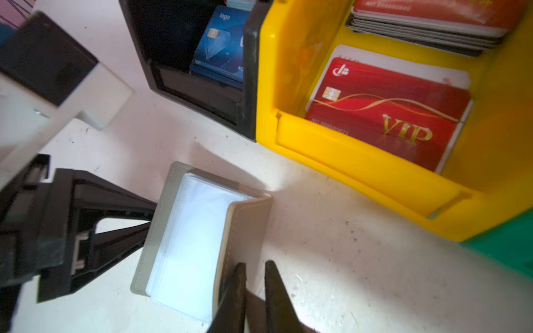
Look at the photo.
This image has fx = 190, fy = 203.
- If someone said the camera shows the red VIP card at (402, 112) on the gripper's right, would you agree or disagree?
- Agree
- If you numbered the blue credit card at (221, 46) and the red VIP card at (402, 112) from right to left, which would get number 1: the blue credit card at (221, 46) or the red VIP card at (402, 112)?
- The red VIP card
